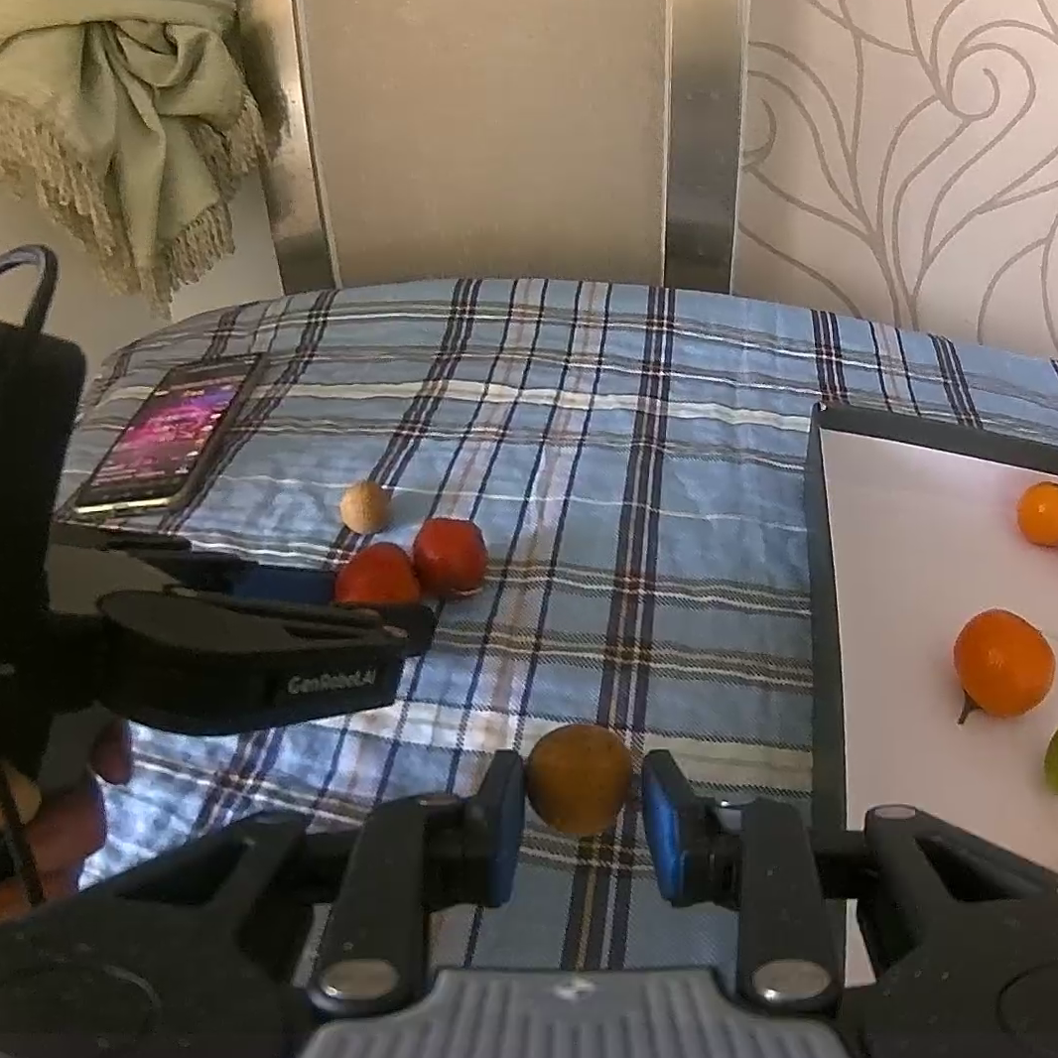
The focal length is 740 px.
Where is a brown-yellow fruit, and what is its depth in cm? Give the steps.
Position in the image: (579, 777)
Edge pixels: (574, 835), (582, 724)
Size in pixels = √((582 − 574)² + (835 − 724)²) = 111 px
Real size ≈ 2.2 cm
Distance from the camera = focal length × real size / size in pixels = 740 × 2.2 / 111 = 14.7 cm
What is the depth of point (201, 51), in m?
0.385
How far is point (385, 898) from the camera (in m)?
0.069
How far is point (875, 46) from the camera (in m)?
0.413
